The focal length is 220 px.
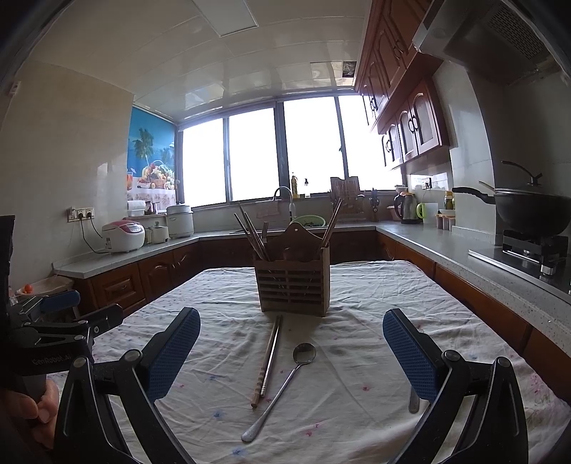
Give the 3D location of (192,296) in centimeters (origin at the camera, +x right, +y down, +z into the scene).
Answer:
(-27.6, 14.5, 56.6)

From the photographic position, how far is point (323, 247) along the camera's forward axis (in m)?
0.444

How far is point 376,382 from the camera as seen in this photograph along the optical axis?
22.2 centimetres

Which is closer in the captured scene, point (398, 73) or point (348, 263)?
point (348, 263)

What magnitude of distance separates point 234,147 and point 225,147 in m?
0.114

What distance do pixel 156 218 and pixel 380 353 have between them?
7.278 feet

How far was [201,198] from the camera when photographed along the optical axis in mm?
2514

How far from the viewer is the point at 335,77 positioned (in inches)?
68.18

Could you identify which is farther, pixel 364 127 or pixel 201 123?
pixel 201 123

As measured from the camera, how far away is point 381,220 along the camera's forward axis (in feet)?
6.192

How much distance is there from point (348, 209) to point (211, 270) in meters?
1.414

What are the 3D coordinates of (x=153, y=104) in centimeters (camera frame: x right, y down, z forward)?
(-149.7, -154.2, 169.8)

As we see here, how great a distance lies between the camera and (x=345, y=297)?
0.499m

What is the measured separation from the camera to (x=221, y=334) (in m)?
0.372

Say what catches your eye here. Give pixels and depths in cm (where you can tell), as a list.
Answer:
- black wok (532, 211)
- metal spoon (286, 382): 24.5 cm
- slatted wooden utensil holder (292, 282): 43.4 cm

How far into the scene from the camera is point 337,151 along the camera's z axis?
218.6 cm

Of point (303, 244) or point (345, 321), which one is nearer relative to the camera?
point (345, 321)

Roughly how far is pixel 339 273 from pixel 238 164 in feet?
7.002
